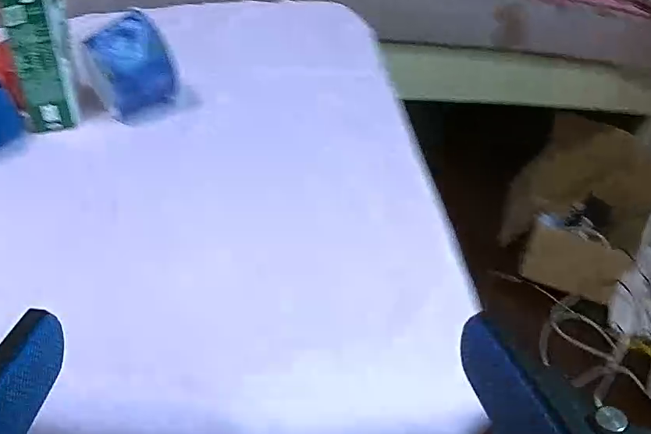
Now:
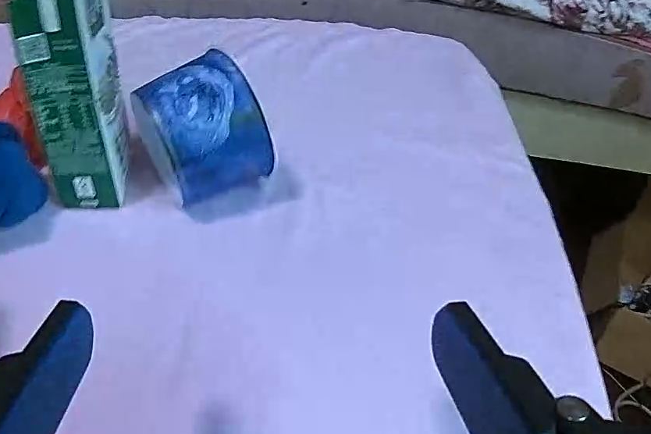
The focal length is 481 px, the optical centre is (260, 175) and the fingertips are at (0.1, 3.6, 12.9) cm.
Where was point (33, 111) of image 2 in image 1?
[14, 59]
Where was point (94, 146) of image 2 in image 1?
[56, 80]
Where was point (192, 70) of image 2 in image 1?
[119, 23]
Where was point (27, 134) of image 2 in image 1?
[7, 82]
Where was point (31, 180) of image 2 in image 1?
[11, 114]
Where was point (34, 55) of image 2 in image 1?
[15, 19]
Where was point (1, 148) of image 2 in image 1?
out of view
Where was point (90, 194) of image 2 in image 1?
[54, 118]
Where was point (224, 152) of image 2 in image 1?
[143, 72]
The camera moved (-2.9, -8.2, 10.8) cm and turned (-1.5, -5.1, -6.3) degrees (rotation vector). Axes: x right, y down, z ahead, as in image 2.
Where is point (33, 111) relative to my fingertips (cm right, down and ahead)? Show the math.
Match in image 1: (14, 59)
Lens distortion: too large to triangulate
Depth: about 23.0 cm
Right of the camera: about -11.9 cm
Down from the camera: about -3.4 cm
From the fingertips = (right, down, depth) - fingertips = (-11.9, -3.4, 23.0) - (0.1, 3.6, 12.9) = (-12.0, -7.0, 10.1) cm
Between the fingers? no
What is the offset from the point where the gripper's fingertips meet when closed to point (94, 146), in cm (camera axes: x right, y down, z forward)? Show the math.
Match in image 1: (56, 80)
Lens distortion: too large to triangulate
Depth: about 24.4 cm
Right of the camera: about -8.8 cm
Down from the camera: about -1.5 cm
From the fingertips = (right, down, depth) - fingertips = (-8.8, -1.5, 24.4) - (0.1, 3.6, 12.9) = (-8.9, -5.1, 11.5) cm
Between the fingers? no
